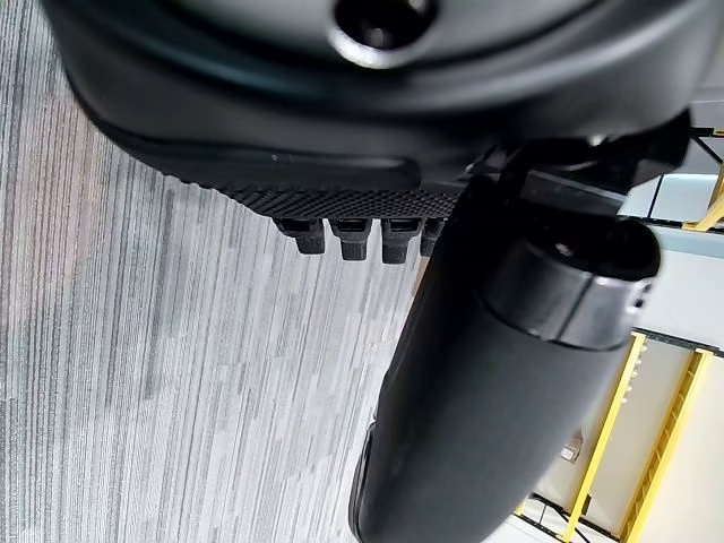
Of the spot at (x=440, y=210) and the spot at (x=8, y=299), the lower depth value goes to the spot at (x=440, y=210).
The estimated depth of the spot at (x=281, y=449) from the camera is 1.09m.
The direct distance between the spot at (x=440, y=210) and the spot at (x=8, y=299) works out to 0.65m.
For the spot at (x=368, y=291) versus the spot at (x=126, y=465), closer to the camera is the spot at (x=126, y=465).
